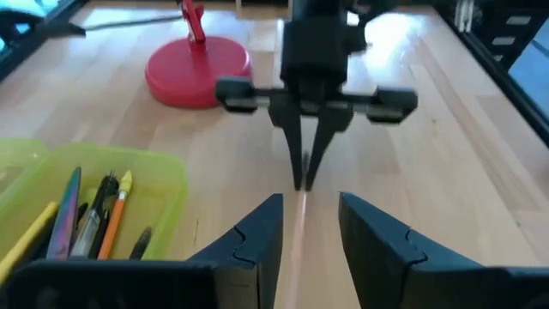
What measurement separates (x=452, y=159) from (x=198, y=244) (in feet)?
0.986

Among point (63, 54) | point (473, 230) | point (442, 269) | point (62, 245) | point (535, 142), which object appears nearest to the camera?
point (442, 269)

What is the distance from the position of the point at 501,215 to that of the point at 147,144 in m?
0.391

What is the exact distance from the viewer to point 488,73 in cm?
43.9

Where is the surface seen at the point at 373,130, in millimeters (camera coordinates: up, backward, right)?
(35, -356, 124)

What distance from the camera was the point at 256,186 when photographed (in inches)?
11.50

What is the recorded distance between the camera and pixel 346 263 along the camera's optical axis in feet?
0.800

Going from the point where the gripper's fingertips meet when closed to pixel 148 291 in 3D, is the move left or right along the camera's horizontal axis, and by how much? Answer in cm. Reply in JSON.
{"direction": "left", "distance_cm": 2.7}

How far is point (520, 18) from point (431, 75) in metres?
0.336

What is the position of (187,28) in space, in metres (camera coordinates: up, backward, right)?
(0.234, -0.504, -0.163)

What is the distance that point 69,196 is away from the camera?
0.258 metres

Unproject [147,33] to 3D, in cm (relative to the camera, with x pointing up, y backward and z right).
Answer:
(21.8, -48.7, -22.8)

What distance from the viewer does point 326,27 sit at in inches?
8.57

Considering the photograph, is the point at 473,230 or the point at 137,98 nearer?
the point at 473,230

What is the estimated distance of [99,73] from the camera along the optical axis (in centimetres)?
40.6

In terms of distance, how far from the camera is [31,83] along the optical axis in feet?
1.259

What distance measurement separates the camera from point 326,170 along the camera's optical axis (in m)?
0.310

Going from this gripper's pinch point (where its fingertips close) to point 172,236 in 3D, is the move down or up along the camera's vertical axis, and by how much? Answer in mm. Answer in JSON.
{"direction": "down", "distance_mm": 53}

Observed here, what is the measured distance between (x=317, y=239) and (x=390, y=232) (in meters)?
0.194

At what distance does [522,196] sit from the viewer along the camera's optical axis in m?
0.301

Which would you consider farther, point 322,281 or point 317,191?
point 317,191

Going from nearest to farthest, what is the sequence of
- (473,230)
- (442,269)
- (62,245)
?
(442,269) → (62,245) → (473,230)

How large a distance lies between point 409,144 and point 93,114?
39.8cm

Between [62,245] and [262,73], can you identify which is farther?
[262,73]

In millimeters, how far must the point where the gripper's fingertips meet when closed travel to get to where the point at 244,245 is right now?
48

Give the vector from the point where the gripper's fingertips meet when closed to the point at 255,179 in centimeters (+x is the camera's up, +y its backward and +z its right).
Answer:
(-0.5, -18.8, -3.3)

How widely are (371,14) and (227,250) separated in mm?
260
